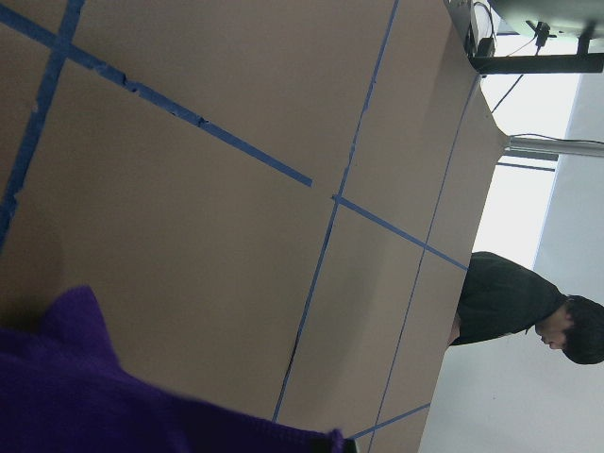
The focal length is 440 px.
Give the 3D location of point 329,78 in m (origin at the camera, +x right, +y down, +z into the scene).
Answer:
(0.034, -0.186, 0.543)

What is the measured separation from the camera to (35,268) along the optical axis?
1.005ft

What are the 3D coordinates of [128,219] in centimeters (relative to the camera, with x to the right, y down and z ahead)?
(-14.1, -0.8, 35.8)

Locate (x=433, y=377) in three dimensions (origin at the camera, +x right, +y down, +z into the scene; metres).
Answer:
(0.369, 0.419, 1.236)

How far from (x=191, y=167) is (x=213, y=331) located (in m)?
0.179

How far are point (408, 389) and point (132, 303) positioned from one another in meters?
0.856

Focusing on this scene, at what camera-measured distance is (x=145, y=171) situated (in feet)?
1.186

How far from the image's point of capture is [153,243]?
38.2cm

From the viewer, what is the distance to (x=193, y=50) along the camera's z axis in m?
0.375

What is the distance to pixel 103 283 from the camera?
0.352m

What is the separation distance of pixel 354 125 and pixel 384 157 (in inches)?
4.58

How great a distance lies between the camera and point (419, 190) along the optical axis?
33.86 inches

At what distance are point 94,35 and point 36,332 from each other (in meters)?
0.214

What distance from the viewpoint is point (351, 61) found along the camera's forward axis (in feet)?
1.884

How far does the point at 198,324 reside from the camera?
0.447 m

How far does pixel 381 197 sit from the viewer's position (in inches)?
28.74

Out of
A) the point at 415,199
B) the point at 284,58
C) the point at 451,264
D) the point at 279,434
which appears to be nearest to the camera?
the point at 279,434

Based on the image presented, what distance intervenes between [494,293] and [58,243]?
1.475 meters

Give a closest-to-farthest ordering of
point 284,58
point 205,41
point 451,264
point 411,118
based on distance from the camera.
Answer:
point 205,41 < point 284,58 < point 411,118 < point 451,264

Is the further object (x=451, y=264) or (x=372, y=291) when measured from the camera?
(x=451, y=264)

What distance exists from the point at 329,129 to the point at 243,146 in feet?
0.524

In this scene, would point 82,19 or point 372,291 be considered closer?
point 82,19

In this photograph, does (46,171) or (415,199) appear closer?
(46,171)
